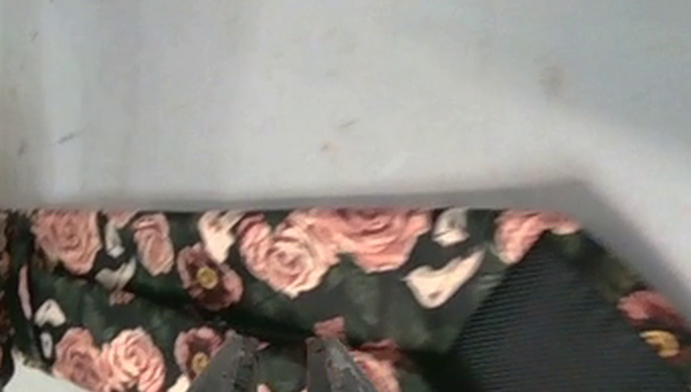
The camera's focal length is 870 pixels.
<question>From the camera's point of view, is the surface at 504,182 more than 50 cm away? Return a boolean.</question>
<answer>False</answer>
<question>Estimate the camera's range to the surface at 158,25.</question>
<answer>25.6 cm</answer>
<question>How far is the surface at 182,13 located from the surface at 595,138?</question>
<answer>12.6 cm</answer>
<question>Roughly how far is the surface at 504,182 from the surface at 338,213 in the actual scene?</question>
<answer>4.6 cm</answer>
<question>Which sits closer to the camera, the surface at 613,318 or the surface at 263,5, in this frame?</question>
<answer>The surface at 613,318</answer>
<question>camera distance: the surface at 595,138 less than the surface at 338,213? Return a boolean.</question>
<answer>True</answer>
